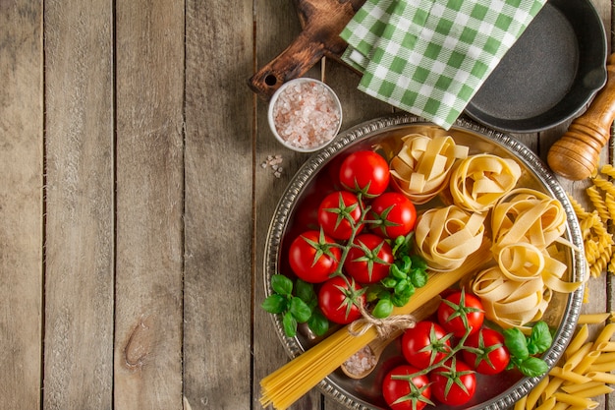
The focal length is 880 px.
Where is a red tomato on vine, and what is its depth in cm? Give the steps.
Position in the image: (364, 173)
Edges: (341, 165), (388, 181)
Span in pixels = sqrt((388 - 341)^2 + (181 - 165)^2) = 50 px
Real span ≈ 4.1 cm
Depth = focal length * real span / span in pixels = 880 * 4.1 / 50 = 72.2 cm
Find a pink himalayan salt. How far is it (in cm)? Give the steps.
Position in the image: (307, 115)
Edges: (291, 85), (321, 145)
Span in pixels = sqrt((321 - 291)^2 + (145 - 85)^2) = 67 px
Real span ≈ 5.7 cm
Depth = focal length * real span / span in pixels = 880 * 5.7 / 67 = 74.9 cm
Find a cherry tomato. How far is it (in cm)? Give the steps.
Position in the image: (313, 256)
Edges: (303, 233), (326, 279)
Span in pixels = sqrt((326 - 303)^2 + (279 - 233)^2) = 51 px
Real span ≈ 4.2 cm
Depth = focal length * real span / span in pixels = 880 * 4.2 / 51 = 72.5 cm
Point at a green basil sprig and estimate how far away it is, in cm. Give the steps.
Position in the image: (295, 306)
Edges: (271, 283), (325, 332)
Span in pixels = sqrt((325 - 271)^2 + (332 - 283)^2) = 73 px
Real span ≈ 6.0 cm
Depth = focal length * real span / span in pixels = 880 * 6.0 / 73 = 72.3 cm
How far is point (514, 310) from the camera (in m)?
0.736
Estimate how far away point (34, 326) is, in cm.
79.4
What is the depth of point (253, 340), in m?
0.794
